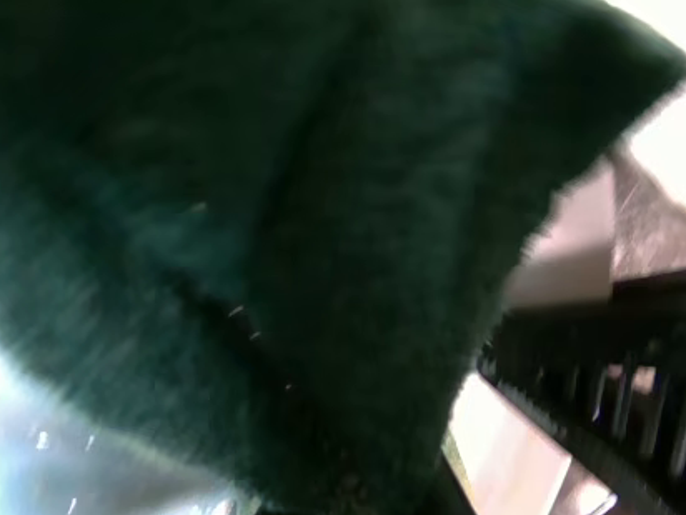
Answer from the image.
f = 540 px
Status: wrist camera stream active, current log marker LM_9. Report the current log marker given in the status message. The current log marker is LM_9.
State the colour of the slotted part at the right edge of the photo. The slotted part is black.
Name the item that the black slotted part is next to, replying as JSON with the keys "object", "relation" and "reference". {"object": "black slotted part", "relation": "next to", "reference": "dark green cloth"}
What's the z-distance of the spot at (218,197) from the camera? 85 millimetres
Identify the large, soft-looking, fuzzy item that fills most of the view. It looks like a piece of fuzzy cloth, such as a towel.
